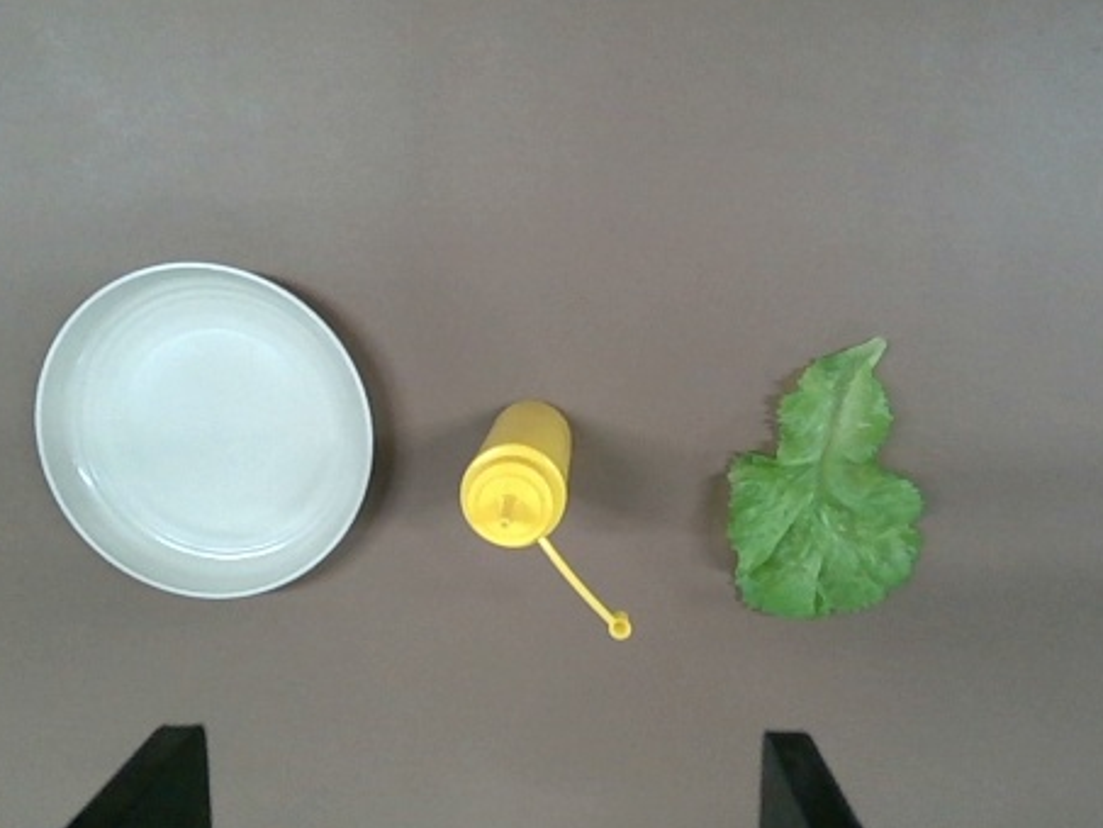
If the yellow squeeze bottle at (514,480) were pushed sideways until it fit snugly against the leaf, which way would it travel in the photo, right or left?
right
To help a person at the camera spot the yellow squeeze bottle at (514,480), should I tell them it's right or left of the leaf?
left
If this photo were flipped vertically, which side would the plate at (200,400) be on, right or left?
left
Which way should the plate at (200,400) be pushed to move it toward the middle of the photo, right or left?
right
